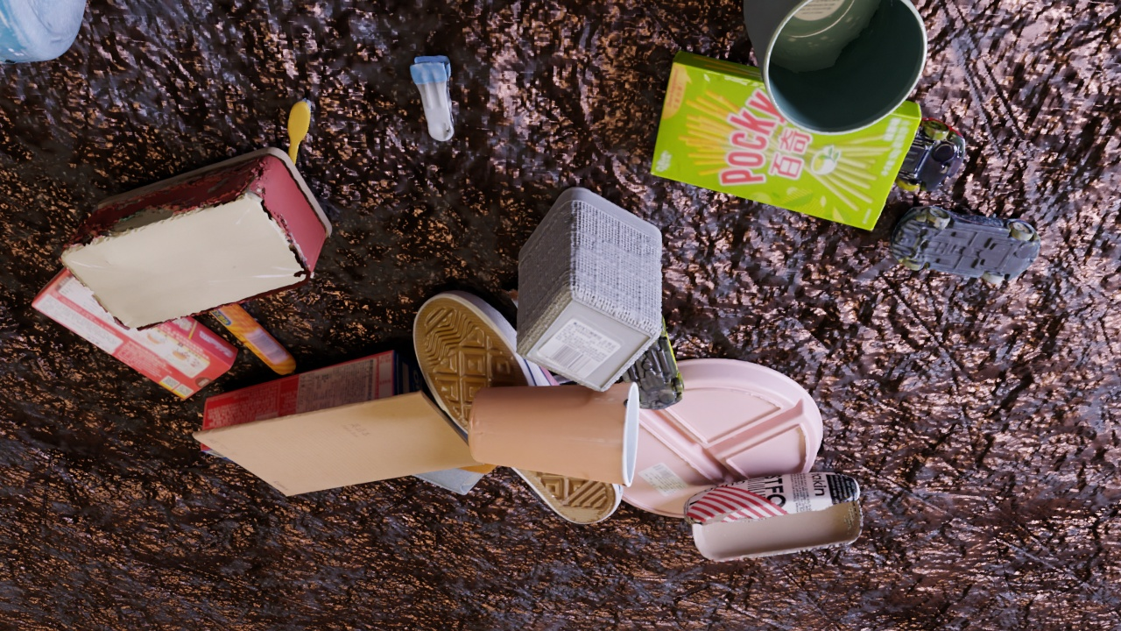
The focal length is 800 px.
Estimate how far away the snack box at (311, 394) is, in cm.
73.4
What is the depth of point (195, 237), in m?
0.541
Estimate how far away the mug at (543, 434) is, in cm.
61.9
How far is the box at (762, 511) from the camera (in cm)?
76.6
